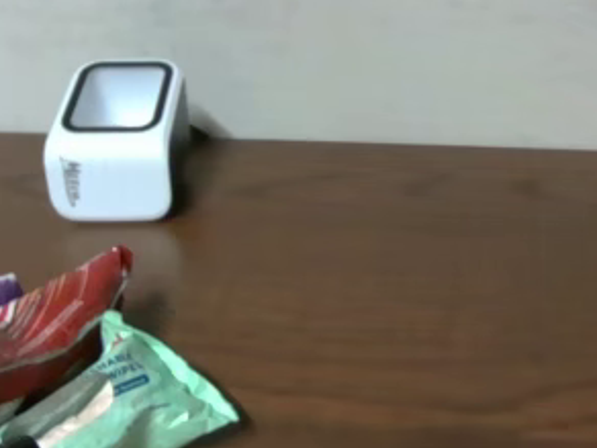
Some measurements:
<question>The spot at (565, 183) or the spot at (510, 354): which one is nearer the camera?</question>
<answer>The spot at (510, 354)</answer>
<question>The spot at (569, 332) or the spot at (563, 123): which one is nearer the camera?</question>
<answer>The spot at (569, 332)</answer>
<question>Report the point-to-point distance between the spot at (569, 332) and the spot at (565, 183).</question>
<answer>199 millimeters</answer>
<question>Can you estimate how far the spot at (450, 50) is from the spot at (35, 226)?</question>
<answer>354 millimeters</answer>
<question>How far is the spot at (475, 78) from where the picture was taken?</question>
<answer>564 millimeters</answer>
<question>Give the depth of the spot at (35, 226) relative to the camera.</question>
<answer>497 millimeters</answer>
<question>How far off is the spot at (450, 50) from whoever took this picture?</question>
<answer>555 millimeters</answer>
